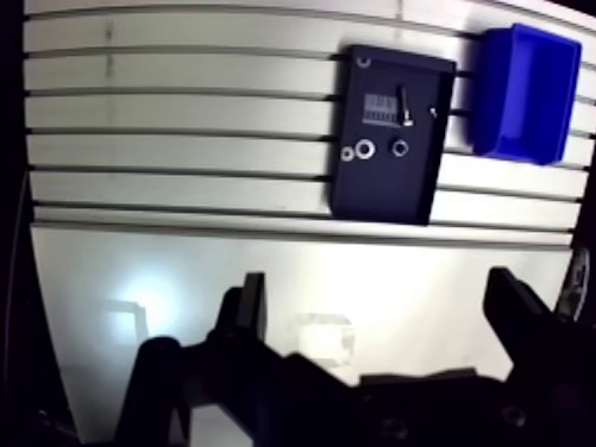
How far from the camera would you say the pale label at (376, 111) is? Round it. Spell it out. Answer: Fifty-three centimetres
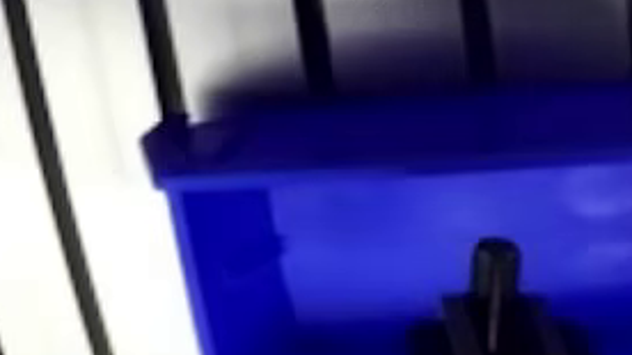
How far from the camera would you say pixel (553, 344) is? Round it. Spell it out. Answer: Fifteen centimetres
